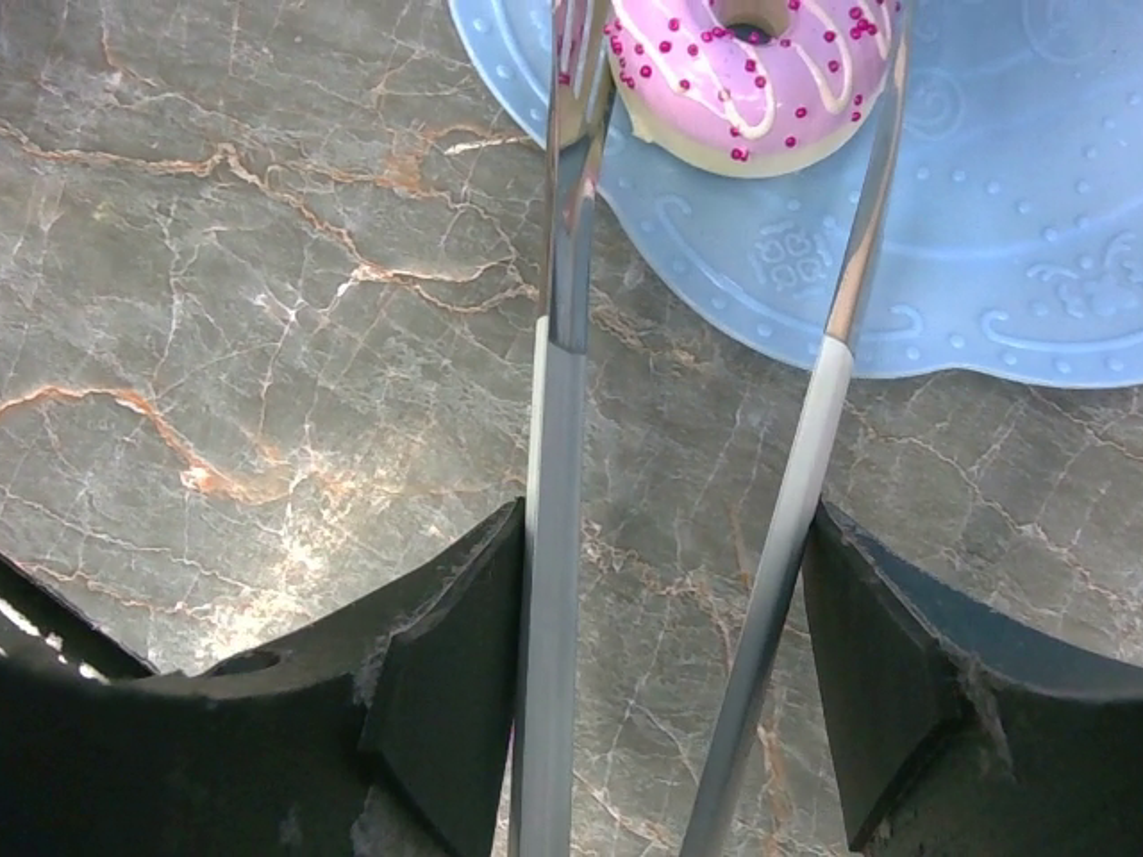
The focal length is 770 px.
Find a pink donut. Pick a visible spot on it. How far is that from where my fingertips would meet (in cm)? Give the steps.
Where the fingertips would meet: at (668, 518), depth ≈ 15.0 cm
Pink donut: at (756, 102), depth ≈ 16.8 cm
Ahead = object depth - fingertip depth = 16.8 - 15.0 = 1.8 cm
Right of the fingertips ≈ 1.9 cm
Down from the fingertips ≈ -8.9 cm
Distance = √(ahead² + right² + down²) = √(1.8² + 1.9² + (-8.9)²) = 9.3 cm
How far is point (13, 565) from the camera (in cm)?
18.8
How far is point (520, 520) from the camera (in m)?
0.13
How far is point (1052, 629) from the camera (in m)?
0.20
